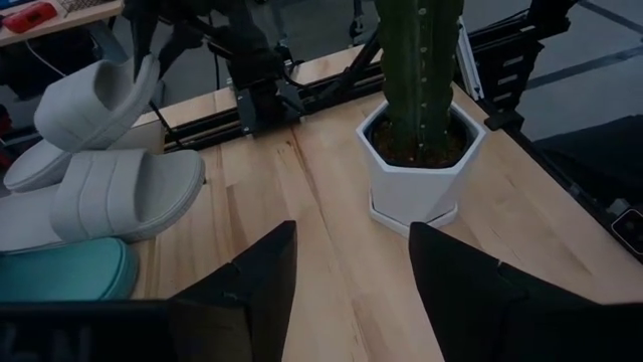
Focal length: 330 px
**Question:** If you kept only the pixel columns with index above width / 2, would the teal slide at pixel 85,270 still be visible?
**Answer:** No.

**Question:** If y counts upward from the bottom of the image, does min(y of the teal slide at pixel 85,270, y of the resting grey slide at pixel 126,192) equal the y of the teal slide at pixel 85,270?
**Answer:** Yes.

